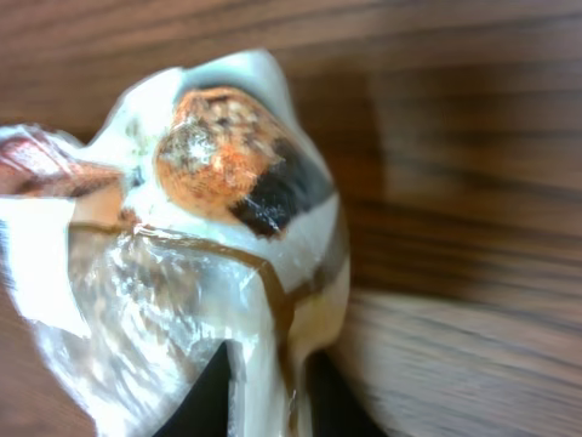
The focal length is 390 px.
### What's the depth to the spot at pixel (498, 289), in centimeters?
Estimated at 9.6 cm.

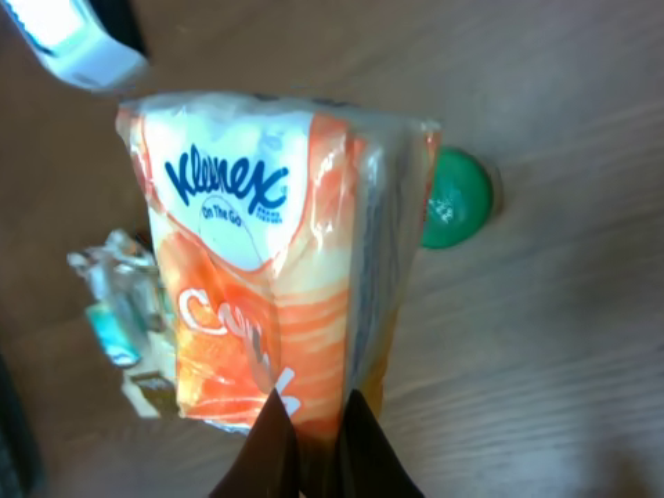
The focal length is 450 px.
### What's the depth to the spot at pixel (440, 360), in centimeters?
Estimated at 38.8 cm.

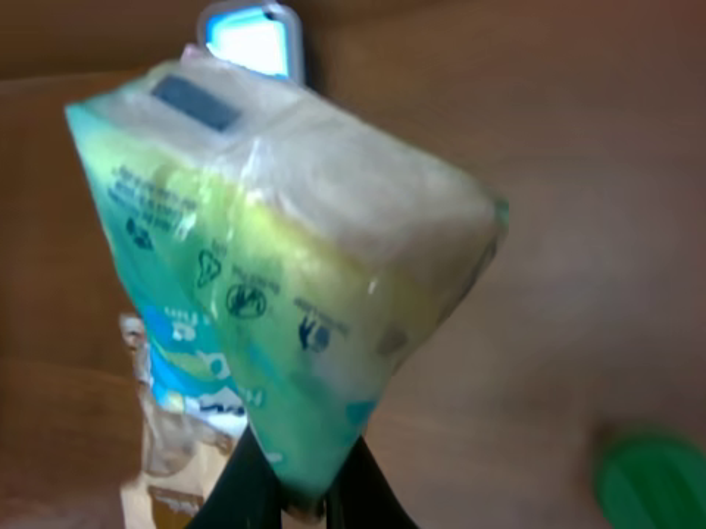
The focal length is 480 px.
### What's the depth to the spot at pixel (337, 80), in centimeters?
Estimated at 47.2 cm.

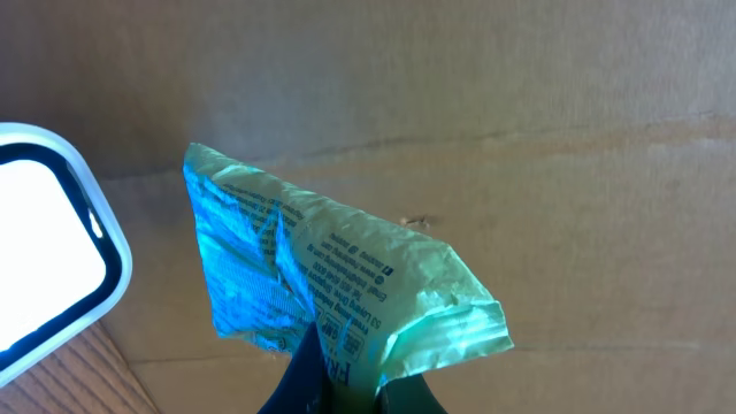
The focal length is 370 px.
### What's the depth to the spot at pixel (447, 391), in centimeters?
Estimated at 25.4 cm.

